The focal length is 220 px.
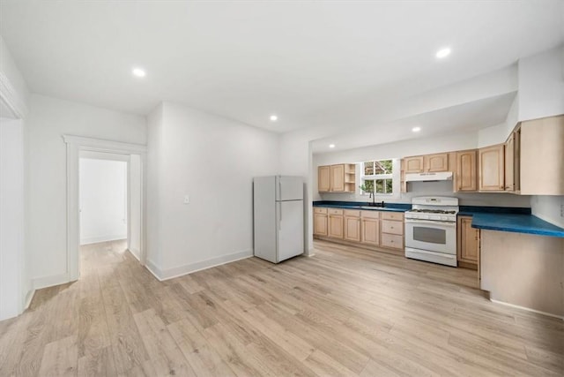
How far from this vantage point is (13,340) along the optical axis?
1944 mm

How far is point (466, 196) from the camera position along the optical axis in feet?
14.3

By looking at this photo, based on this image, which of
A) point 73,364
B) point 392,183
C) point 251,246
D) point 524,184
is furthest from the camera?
point 392,183

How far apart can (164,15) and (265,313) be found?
289 centimetres

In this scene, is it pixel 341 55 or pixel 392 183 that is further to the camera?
pixel 392 183

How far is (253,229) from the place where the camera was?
4.44 m

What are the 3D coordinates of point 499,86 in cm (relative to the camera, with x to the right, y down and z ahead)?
(246, -116, 245)

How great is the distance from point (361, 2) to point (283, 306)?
294 cm

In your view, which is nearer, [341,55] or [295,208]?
[341,55]

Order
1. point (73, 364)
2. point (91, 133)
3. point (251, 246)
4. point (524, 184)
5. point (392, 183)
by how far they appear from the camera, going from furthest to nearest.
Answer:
point (392, 183) > point (251, 246) > point (91, 133) > point (524, 184) > point (73, 364)

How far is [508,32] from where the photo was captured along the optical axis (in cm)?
187

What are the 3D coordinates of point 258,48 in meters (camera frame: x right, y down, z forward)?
(-0.22, -1.34, 2.07)

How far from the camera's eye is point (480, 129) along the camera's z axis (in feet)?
13.4

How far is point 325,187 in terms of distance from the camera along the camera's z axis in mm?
6320

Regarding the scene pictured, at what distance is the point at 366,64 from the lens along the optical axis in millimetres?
2340

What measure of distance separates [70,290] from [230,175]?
273cm

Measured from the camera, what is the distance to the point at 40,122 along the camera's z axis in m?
2.99

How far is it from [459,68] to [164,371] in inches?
158

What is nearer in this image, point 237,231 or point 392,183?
point 237,231

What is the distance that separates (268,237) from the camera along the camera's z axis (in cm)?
409

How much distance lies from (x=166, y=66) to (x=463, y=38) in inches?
115

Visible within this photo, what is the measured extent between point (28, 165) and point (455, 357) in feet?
16.7

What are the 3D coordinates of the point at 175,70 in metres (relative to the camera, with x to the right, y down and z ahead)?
(-1.20, -1.33, 2.44)
